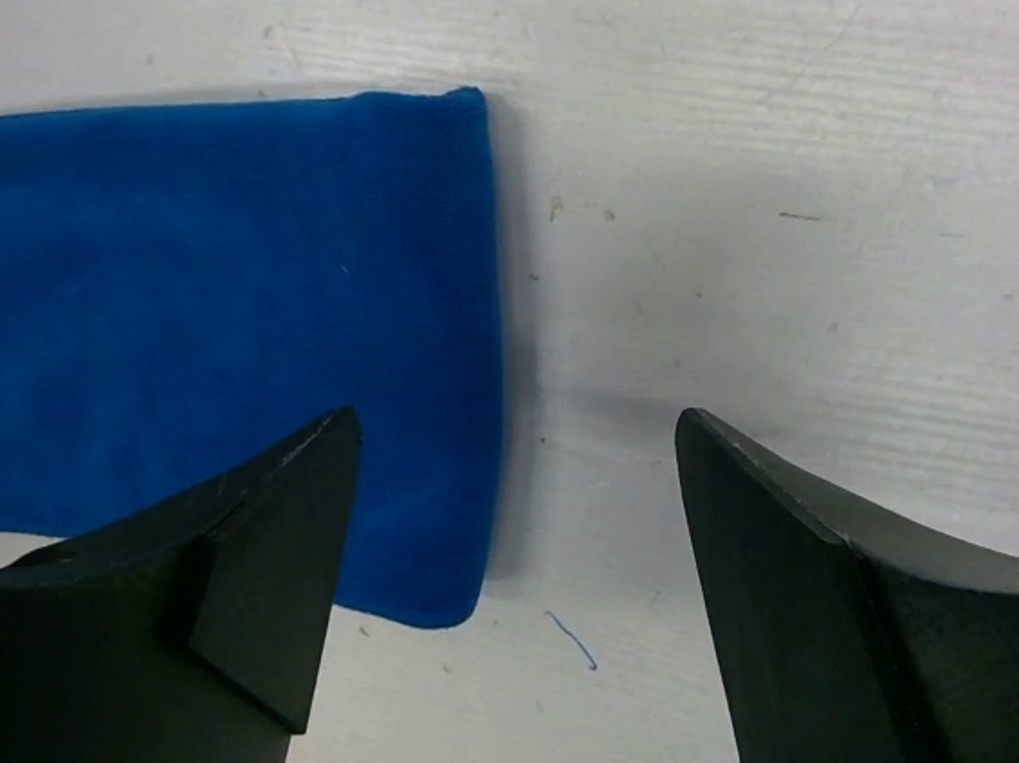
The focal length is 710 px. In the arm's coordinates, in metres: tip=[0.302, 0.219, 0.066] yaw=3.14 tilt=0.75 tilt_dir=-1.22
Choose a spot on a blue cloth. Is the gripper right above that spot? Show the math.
Blue cloth: at (166, 284)
Spot straight below the gripper: (579, 370)
Gap right in the image ≈ -0.124 m
Gap up in the image ≈ 0.023 m
Image right, in the arm's axes = (cos(yaw), sin(yaw)) = (cos(3.14), sin(3.14)) = (-1.000, 0.002)
Image up, in the arm's axes = (-sin(yaw), cos(yaw)) = (-0.002, -1.000)
Move = gap right × image right + gap up × image up = -0.124 × (-1.000, 0.002) + 0.023 × (-0.002, -1.000) = (0.124, -0.023) m
New position = tip + move = (0.302, 0.219) + (0.124, -0.023) = (0.426, 0.196) m
Length of the move = √(0.124² + (-0.023)²) = 0.126 m
Lined up (within 0.02 m)? 0.126 ≥ 0.02, so no
